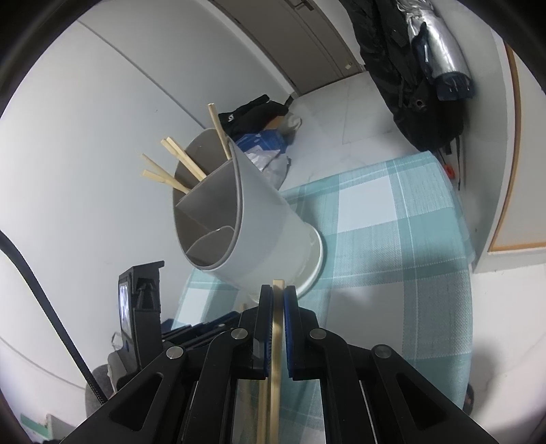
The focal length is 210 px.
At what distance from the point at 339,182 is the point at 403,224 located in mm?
129

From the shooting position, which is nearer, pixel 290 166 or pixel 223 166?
pixel 223 166

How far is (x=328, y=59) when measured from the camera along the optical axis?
5.335 feet

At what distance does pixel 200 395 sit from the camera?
45mm

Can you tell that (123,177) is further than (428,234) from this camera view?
Yes

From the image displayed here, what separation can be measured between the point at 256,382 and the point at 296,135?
1634mm

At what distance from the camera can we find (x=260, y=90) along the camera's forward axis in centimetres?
175.2

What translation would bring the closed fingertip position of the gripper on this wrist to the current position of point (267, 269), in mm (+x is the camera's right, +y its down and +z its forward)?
(-12, -7, 58)

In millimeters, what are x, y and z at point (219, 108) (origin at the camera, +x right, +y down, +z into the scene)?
(-461, -987, 1350)

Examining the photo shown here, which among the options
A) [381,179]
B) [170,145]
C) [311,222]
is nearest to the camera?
[170,145]

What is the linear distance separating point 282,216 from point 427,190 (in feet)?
0.556

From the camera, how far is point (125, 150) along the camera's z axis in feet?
2.716

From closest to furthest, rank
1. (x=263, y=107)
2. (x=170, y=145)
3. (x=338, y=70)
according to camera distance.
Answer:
(x=170, y=145)
(x=263, y=107)
(x=338, y=70)

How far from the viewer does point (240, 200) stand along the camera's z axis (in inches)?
6.01

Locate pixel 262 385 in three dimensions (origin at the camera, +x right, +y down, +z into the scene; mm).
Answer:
(-17, 154, 179)

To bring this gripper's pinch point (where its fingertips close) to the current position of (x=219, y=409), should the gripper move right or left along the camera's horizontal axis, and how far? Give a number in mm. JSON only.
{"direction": "left", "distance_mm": 17}

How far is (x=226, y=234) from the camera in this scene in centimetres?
17.7

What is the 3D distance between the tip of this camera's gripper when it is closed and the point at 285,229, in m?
0.076

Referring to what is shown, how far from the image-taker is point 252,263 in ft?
0.576

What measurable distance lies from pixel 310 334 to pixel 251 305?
0.662ft

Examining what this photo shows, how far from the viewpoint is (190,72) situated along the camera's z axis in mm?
1125

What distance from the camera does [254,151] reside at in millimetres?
1290

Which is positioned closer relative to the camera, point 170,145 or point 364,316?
point 364,316

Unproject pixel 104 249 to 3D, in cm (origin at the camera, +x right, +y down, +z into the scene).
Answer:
(-83.7, 5.9, 75.0)

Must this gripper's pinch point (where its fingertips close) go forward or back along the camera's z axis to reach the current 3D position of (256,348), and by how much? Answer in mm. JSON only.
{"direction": "back", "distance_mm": 57}

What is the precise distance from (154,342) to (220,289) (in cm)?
19.8

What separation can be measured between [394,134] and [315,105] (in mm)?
1114
